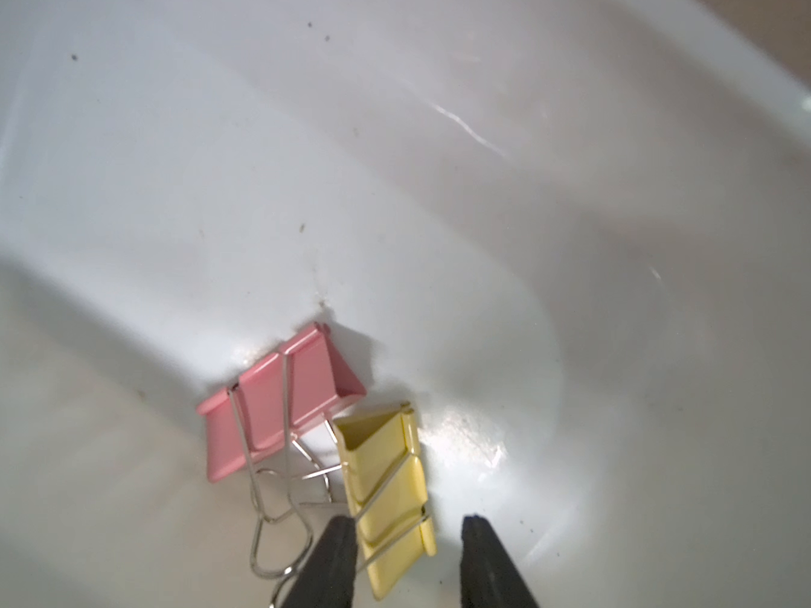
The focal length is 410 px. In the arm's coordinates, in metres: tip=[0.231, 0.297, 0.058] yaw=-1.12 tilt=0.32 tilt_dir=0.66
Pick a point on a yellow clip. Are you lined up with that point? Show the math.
Yellow clip: at (386, 474)
Going straight down, the gripper lands at: (418, 454)
Offset right in the image ≈ -0.009 m
Offset up in the image ≈ -0.003 m
Image right, in the arm's axes = (cos(yaw), sin(yaw)) = (cos(-1.12), sin(-1.12)) = (0.436, -0.900)
Image up, in the arm's axes = (-sin(yaw), cos(yaw)) = (0.900, 0.436)
Move = offset right × image right + offset up × image up = -0.009 × (0.436, -0.900) + (-0.003) × (0.900, 0.436) = (-0.007, 0.007) m
Target = tip + move = (0.231, 0.297) + (-0.007, 0.007) = (0.224, 0.304) m
Distance to move = √((-0.007)² + 0.007²) = 0.010 m
Lined up (within 0.02 m)? 0.010 < 0.02, so yes
